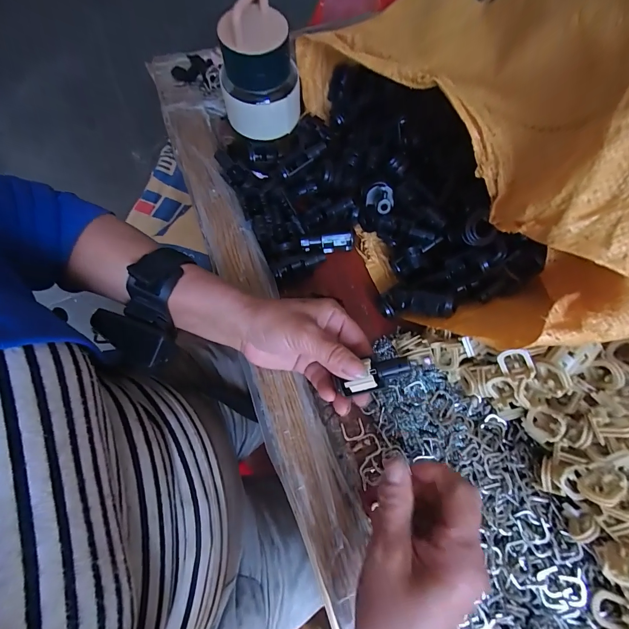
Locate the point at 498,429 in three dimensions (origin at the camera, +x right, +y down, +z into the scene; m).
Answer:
(0.156, 0.098, 0.282)

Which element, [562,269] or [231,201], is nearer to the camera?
[562,269]

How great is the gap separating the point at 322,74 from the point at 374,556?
17.40 inches

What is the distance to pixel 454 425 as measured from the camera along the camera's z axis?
27.7cm

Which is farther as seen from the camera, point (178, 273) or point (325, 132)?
point (325, 132)

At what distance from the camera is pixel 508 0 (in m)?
0.308

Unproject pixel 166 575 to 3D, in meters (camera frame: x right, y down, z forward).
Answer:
(-0.096, 0.170, 0.217)

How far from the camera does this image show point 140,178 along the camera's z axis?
1.321 metres

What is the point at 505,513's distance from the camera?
256 mm

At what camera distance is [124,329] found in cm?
26.2

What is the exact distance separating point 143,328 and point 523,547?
0.333 m

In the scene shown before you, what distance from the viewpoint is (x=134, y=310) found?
0.264m

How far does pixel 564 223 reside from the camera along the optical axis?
172 millimetres

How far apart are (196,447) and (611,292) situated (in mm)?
329

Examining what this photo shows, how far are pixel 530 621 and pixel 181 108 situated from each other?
560 mm

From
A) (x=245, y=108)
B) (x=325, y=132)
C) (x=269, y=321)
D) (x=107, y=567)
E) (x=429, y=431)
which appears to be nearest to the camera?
(x=107, y=567)

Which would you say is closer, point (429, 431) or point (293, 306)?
point (293, 306)

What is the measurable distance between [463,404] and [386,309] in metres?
0.106

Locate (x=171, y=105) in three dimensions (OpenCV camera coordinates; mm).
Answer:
(-160, -234, 372)

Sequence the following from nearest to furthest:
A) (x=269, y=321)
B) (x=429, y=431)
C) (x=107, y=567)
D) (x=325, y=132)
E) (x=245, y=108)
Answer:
(x=107, y=567), (x=269, y=321), (x=429, y=431), (x=245, y=108), (x=325, y=132)

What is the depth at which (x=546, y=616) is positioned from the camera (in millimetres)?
238

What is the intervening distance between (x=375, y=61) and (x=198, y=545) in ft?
1.319

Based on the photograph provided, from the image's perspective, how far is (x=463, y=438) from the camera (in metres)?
0.274
